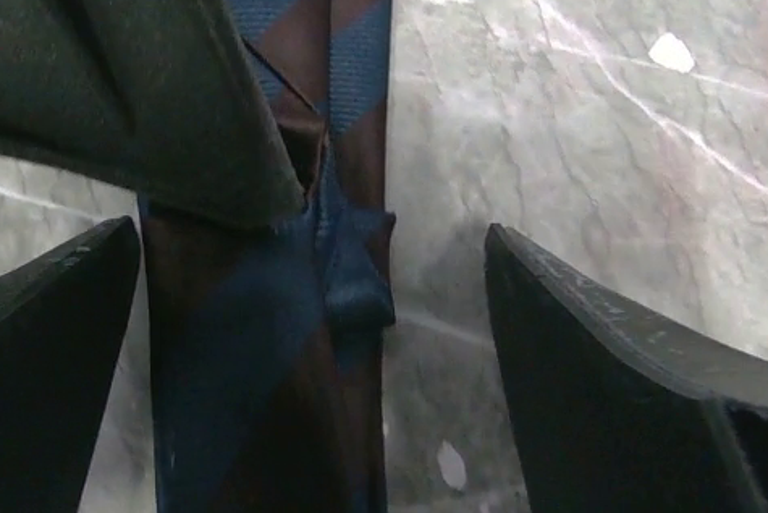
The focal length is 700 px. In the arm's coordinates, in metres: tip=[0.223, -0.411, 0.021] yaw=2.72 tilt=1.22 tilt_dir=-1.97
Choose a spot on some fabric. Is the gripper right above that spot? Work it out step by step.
Fabric: pixel (270, 300)
Spot straight below the gripper: (309, 239)
Offset right in the image ≈ -0.006 m
Offset up in the image ≈ -0.014 m
Image right, in the arm's axes = (cos(yaw), sin(yaw)) = (cos(2.72), sin(2.72)) = (-0.912, 0.409)
Image up, in the arm's axes = (-sin(yaw), cos(yaw)) = (-0.409, -0.912)
Move = offset right × image right + offset up × image up = -0.006 × (-0.912, 0.409) + (-0.014) × (-0.409, -0.912) = (0.011, 0.010) m
New position = tip + move = (0.223, -0.411) + (0.011, 0.010) = (0.234, -0.401) m
Length of the move = √(0.011² + 0.010²) = 0.015 m
Lined up (within 0.02 m)? 0.015 < 0.02, so yes
